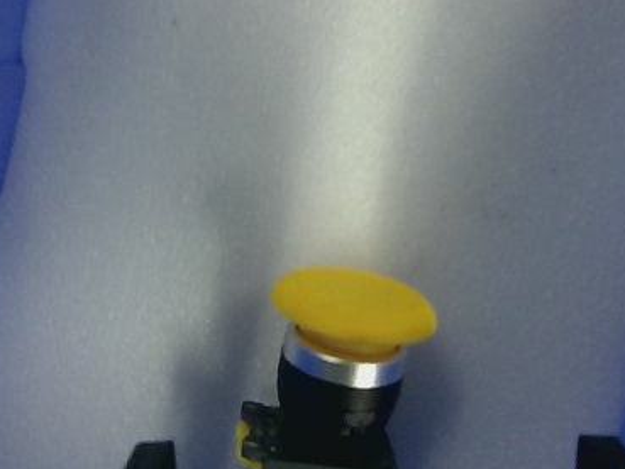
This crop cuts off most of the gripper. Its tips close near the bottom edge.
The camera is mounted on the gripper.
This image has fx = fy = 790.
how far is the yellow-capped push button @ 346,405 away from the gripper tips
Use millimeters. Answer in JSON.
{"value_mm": 20}

